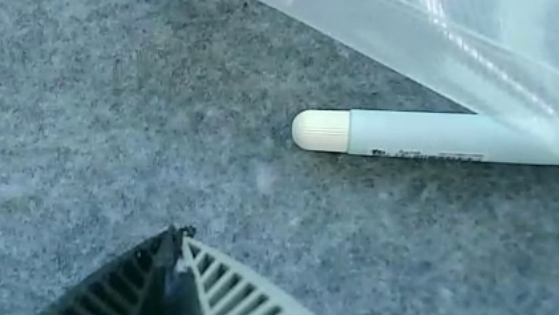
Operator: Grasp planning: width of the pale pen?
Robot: 0.013 m
